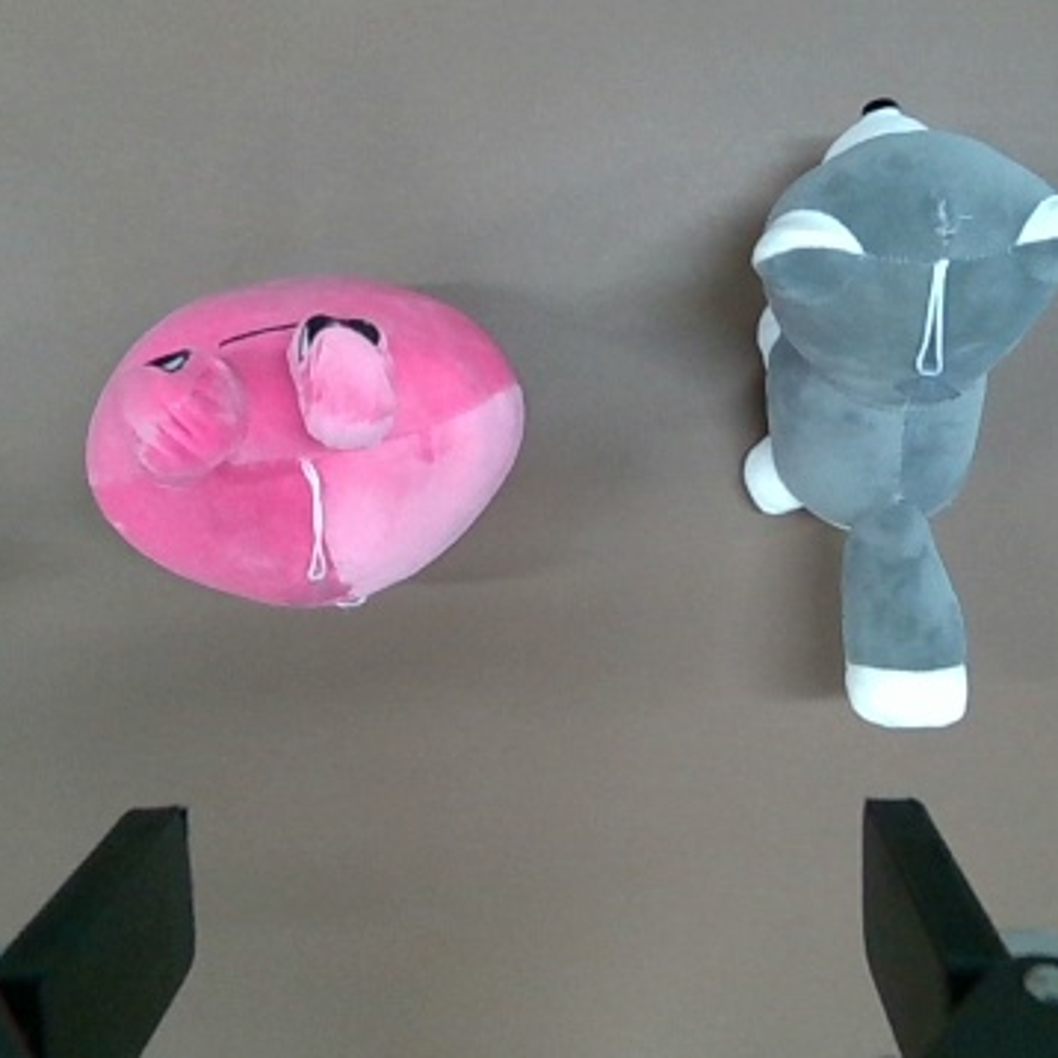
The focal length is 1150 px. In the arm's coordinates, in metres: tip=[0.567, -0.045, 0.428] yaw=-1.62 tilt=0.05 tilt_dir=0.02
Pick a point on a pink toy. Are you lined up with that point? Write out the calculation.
Pink toy: pixel (297, 438)
Spot straight below the gripper: (578, 464)
Error right in the image ≈ -0.106 m
Error up in the image ≈ 0.030 m
Image right, in the arm's axes = (cos(yaw), sin(yaw)) = (cos(-1.62), sin(-1.62)) = (-0.049, -0.999)
Image up, in the arm's axes = (-sin(yaw), cos(yaw)) = (0.999, -0.049)
Move = error right · image right + error up · image up = -0.106 · (-0.049, -0.999) + 0.030 · (0.999, -0.049) = (0.035, 0.104) m
Goal = tip + move = (0.567, -0.045) + (0.035, 0.104) = (0.602, 0.059) m
Distance to move = √(0.035² + 0.104²) = 0.110 m
Lined up (within 0.02 m)? 0.110 ≥ 0.02, so no
